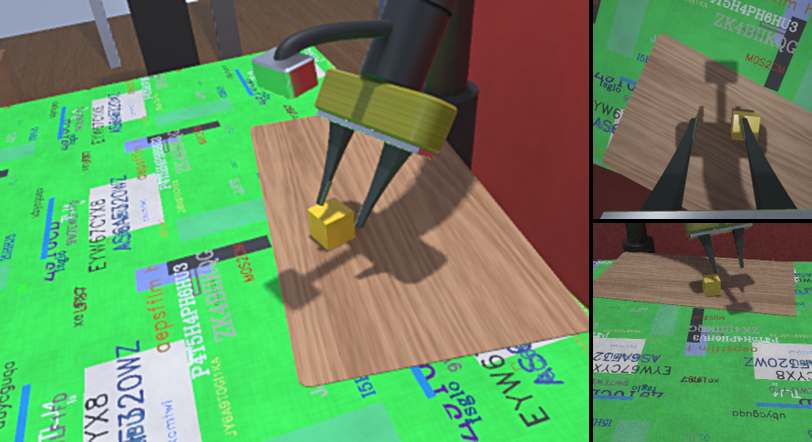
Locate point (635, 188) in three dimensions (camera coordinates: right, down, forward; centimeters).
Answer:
(-28.7, 34.6, 61.5)

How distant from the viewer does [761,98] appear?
0.17 meters

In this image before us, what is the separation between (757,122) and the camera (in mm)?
146

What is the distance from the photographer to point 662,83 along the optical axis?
0.650 feet

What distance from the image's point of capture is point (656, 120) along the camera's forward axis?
210 mm

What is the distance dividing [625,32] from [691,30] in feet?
0.34

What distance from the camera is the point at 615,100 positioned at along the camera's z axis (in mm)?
220

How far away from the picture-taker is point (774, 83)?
0.16 metres

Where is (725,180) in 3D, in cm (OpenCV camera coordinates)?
(4.1, 11.6, 20.3)

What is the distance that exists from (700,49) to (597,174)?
745mm

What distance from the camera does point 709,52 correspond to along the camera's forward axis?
0.18 m

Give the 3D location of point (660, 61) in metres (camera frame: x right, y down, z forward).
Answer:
(-0.062, -0.077, 0.193)

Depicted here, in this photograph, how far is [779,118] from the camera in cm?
16.9

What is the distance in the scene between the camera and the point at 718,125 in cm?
19.0

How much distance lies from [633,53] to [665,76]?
0.06 m
